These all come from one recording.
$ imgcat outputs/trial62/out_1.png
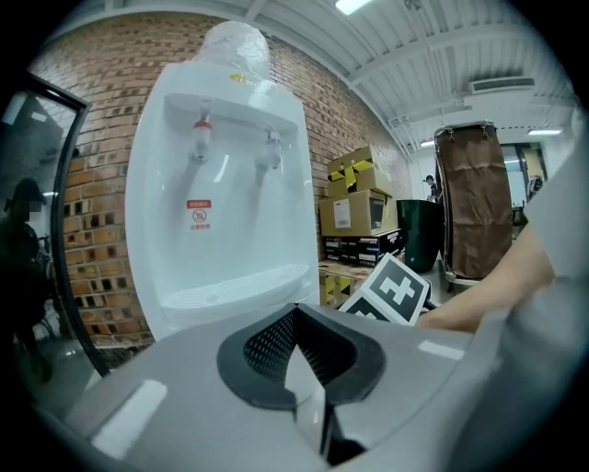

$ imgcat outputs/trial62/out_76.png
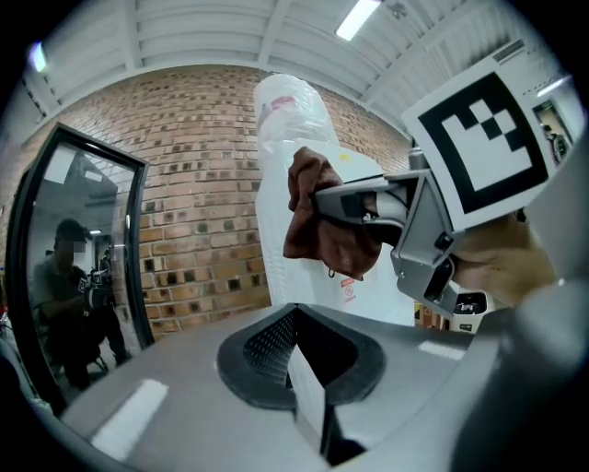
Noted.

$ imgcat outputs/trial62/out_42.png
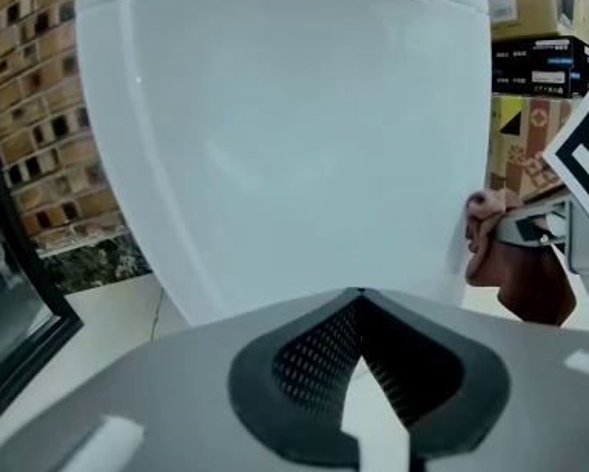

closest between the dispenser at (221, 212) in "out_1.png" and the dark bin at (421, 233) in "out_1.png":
The dispenser
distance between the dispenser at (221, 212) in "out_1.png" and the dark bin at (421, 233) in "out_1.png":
1343 millimeters
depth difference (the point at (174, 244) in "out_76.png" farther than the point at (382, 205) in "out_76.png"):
356 millimeters
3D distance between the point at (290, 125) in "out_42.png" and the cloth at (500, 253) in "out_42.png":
225 millimeters
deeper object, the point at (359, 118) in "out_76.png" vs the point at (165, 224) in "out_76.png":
The point at (359, 118) in "out_76.png"
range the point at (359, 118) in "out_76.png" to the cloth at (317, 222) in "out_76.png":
1920 millimeters
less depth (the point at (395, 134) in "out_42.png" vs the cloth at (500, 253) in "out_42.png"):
The point at (395, 134) in "out_42.png"
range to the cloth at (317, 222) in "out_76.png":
158 millimeters
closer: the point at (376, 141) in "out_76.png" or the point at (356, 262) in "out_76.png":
The point at (356, 262) in "out_76.png"
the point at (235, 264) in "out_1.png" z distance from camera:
207 millimeters
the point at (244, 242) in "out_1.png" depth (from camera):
216 millimeters
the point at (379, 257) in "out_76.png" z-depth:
282 millimeters
